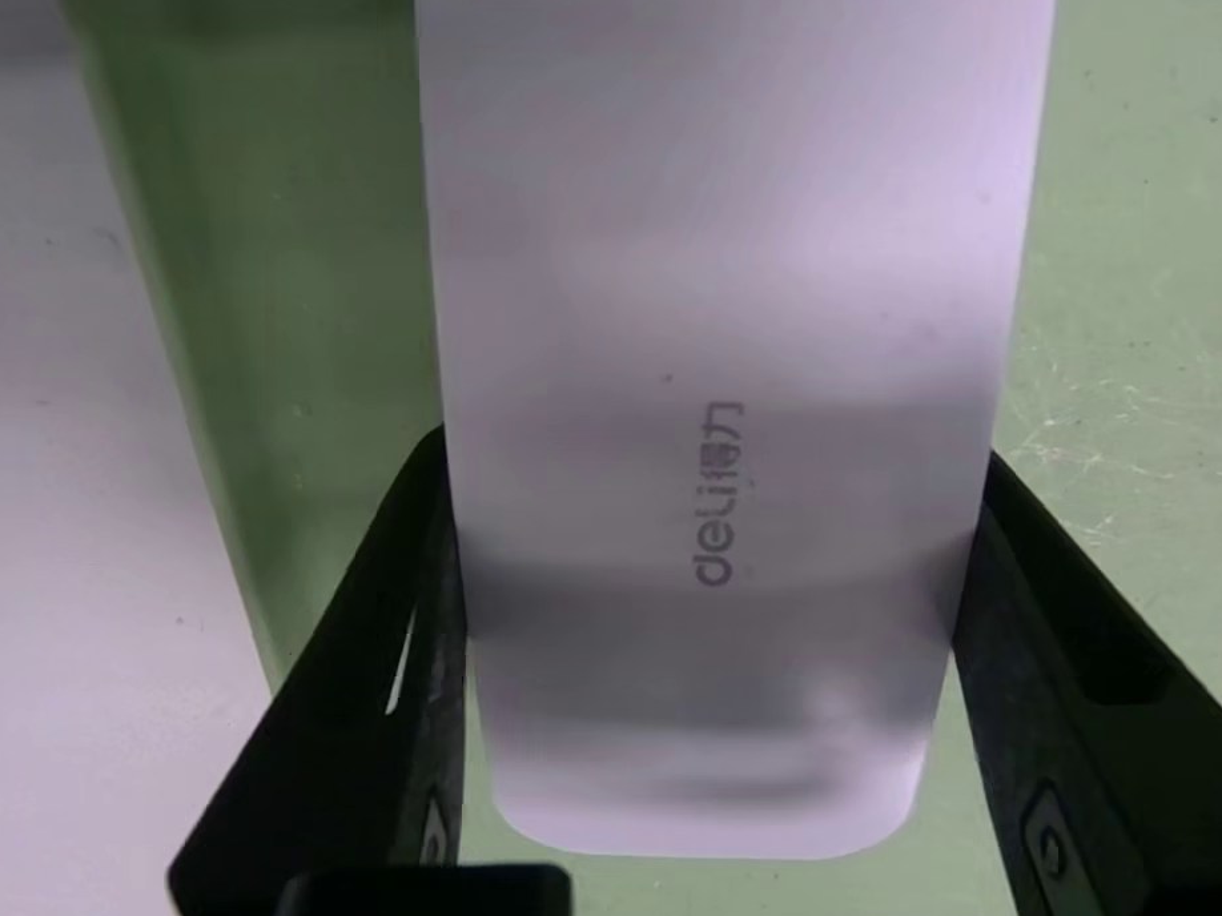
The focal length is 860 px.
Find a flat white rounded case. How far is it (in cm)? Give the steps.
Pixel: (712, 262)
Opposite edges: (446, 427), (992, 427)
Apparent size = 992 − 446 = 546 px
True size ≈ 6.3 cm
Distance = focal length × true size ÷ apparent size = 860 × 6.3 ÷ 546 = 9.9 cm
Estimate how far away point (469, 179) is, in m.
0.089
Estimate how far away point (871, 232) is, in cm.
8.9
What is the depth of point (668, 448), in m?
0.100
